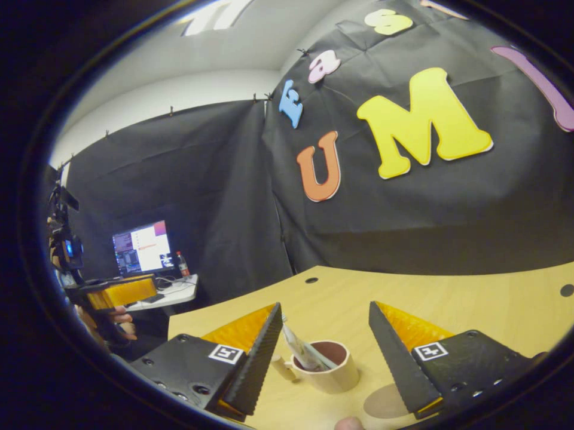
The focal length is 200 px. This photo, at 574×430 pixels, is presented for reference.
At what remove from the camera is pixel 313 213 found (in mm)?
899

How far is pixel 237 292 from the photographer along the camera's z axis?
1187 mm

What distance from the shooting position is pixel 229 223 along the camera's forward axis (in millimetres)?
1212

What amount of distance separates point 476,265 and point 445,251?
104mm

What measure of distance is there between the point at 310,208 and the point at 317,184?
0.146 m

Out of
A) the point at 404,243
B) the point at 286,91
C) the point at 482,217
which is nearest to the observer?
the point at 482,217

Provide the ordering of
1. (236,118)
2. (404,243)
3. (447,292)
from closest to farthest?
(447,292) → (404,243) → (236,118)

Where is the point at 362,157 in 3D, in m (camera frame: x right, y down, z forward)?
(0.239, -0.216, 0.568)

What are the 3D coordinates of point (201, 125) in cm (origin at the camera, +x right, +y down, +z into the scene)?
(-67.1, -74.1, 117.8)

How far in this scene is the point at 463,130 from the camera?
0.244m

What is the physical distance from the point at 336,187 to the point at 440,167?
0.423 metres

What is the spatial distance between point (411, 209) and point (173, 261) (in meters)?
1.314

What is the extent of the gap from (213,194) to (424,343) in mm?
1314

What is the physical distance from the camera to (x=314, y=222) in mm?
894

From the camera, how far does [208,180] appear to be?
47.61 inches

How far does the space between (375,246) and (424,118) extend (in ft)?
1.581

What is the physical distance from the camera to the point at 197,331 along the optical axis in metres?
0.492

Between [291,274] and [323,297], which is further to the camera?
[291,274]

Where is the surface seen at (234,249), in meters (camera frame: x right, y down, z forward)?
(-0.345, 0.245, 1.195)

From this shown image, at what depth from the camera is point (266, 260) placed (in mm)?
1190

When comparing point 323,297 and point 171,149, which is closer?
point 323,297

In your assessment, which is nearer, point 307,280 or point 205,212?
point 307,280

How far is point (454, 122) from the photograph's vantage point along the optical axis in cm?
25.6
